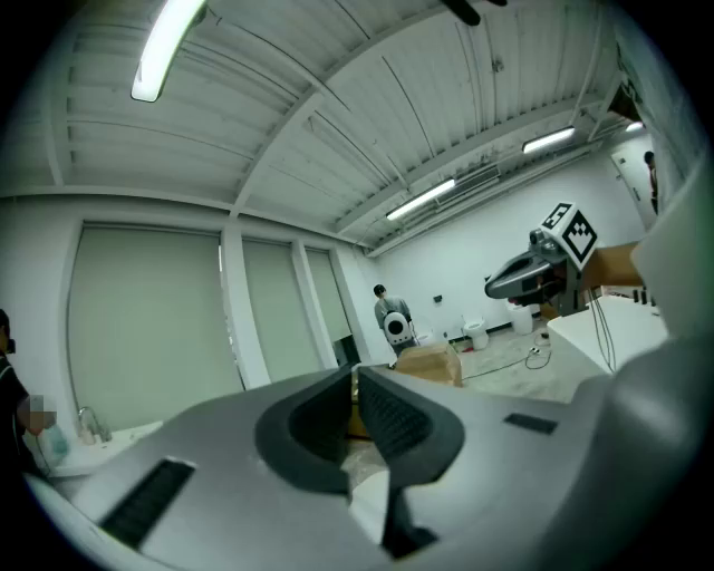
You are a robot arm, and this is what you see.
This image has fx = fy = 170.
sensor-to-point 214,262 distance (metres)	1.45
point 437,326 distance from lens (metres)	3.30
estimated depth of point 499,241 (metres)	2.64
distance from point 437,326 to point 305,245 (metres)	3.04
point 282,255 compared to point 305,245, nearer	point 282,255
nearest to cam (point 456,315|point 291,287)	point 291,287
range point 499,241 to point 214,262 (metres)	4.45
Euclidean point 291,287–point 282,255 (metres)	0.47
